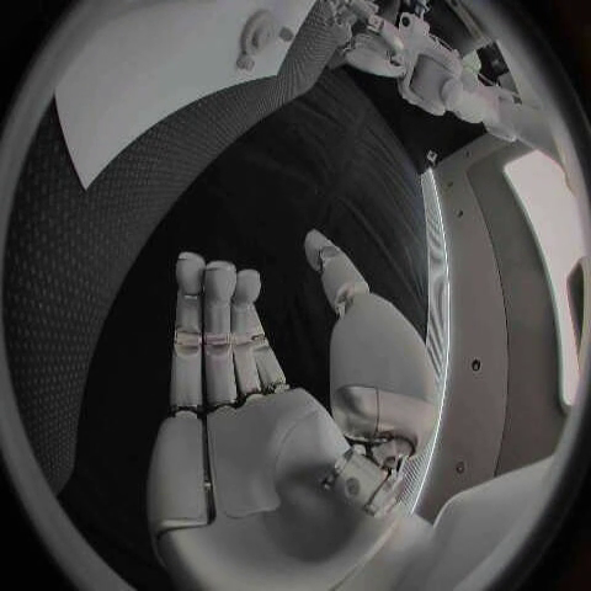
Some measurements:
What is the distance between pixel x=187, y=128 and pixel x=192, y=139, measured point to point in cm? 2.7
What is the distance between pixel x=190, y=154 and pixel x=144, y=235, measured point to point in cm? 12.8
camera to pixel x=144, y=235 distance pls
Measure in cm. 19.7
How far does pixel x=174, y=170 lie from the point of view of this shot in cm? 18.8
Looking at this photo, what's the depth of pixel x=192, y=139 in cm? 18.4
